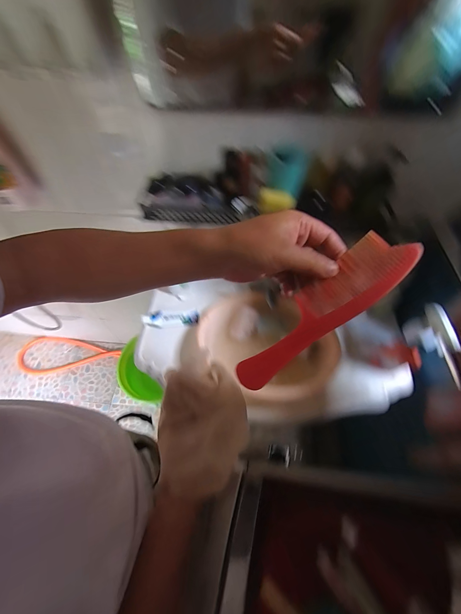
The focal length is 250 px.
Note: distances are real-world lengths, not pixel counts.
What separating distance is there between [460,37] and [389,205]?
1.363 feet

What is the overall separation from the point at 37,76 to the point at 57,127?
0.136 metres

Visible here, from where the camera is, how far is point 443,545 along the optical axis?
342mm

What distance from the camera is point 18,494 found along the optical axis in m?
0.211

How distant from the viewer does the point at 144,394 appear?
1.096 m

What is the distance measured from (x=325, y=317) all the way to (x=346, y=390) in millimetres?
520

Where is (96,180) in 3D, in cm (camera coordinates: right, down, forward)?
(-38.4, -36.3, 73.0)

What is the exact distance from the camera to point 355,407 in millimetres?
658

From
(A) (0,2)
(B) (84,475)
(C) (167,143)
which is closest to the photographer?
(B) (84,475)

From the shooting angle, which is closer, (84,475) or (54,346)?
(84,475)

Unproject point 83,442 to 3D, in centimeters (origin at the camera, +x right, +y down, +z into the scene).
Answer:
(-18.5, 17.0, 31.9)

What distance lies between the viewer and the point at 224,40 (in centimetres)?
62.2

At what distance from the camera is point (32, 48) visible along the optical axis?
453mm

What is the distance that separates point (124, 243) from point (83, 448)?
25.5cm

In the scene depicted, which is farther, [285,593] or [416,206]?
[416,206]

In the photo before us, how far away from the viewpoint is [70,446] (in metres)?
0.297

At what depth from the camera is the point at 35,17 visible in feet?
1.260

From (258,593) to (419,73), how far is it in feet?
3.349

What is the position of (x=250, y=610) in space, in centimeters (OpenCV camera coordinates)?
(2.6, 38.8, 32.4)

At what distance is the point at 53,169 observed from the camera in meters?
0.680

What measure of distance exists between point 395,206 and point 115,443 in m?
0.732

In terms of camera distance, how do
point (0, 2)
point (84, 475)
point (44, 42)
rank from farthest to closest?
point (44, 42)
point (0, 2)
point (84, 475)
